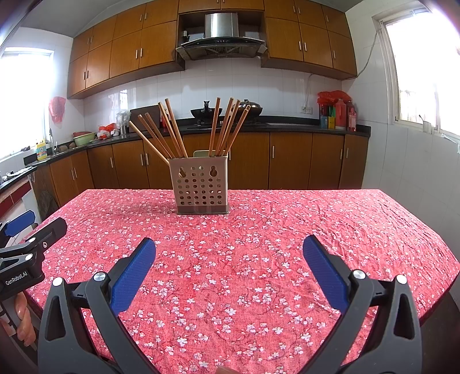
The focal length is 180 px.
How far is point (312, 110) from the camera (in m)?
1.84
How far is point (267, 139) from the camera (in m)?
1.45
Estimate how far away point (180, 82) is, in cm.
172.6
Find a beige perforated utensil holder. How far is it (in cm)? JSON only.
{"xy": [198, 178], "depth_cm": 38.4}
